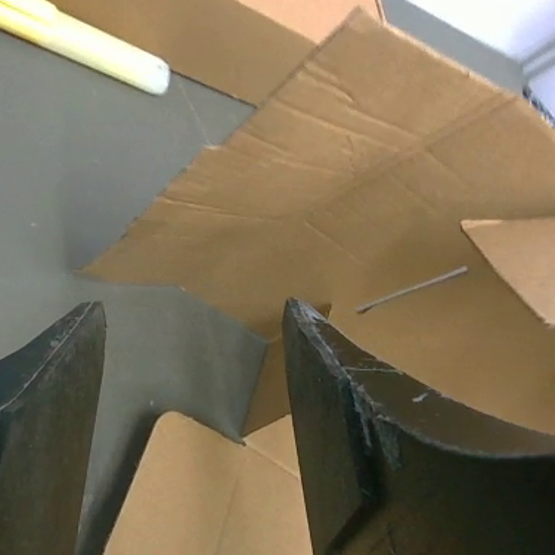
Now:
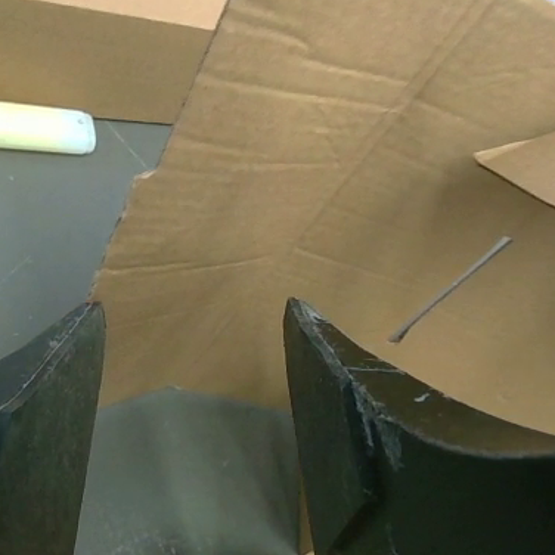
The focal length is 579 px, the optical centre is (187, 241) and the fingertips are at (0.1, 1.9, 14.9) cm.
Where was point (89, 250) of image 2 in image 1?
[143, 170]
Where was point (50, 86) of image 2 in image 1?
[145, 31]
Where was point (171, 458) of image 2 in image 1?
[166, 336]
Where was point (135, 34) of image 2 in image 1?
[225, 12]
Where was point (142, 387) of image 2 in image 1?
[158, 279]
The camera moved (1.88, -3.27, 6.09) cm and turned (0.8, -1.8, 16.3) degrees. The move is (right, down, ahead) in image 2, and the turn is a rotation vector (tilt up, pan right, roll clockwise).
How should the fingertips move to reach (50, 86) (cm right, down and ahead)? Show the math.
Same point in image 1: (145, 31)
Lens distortion: small
Corrected for the turn = (145, 31) rotated by (-0.8, 1.8, -16.3) degrees = (108, 58)
Shift in x = 108 - 50 = 58 px
Pixels from centre = 108 - 187 = -79 px
Depth = (focal length * move right - pixels from centre * move ahead) / shift = (579 * 1.88 - (-79) * 6.09) / 58 = (1088.52 - (-481.11)) / 58 = 1569.63 / 58 = 27.1 cm
Right of the camera = (x - centre x) * depth / focal length = (50 - 187) * 27.1 / 579 = -6.4 cm
Down from the camera = (y - centre y) * depth / focal length = (86 - 241) * 27.1 / 579 = -7.3 cm
From the fingertips = (right, down, depth) - fingertips = (-6.4, -7.3, 27.1) - (0.1, 1.9, 14.9) = (-6.5, -9.2, 12.2) cm
Would closing now pinch that exact spot? no
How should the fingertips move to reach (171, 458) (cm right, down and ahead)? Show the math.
Same point in image 1: (166, 336)
Lens distortion: small
Corrected for the turn = (166, 336) rotated by (-0.8, 1.8, -16.3) degrees = (213, 344)
Shift in y = 344 - 458 = -114 px
Pixels from centre = 344 - 241 = 103 px
Depth = (focal length * move down - pixels from centre * move ahead) / shift = (579 * (-3.27) - 103 * 6.09) / (-114) = (-1893.33 - 627.27) / (-114) = -2520.6 / (-114) = 22.1 cm
Right of the camera = (x - centre x) * depth / focal length = (171 - 187) * 22.1 / 579 = -0.6 cm
Down from the camera = (y - centre y) * depth / focal length = (458 - 241) * 22.1 / 579 = 8.3 cm
From the fingertips = (right, down, depth) - fingertips = (-0.6, 8.3, 22.1) - (0.1, 1.9, 14.9) = (-0.7, 6.4, 7.2) cm
Would closing now pinch that exact spot? no
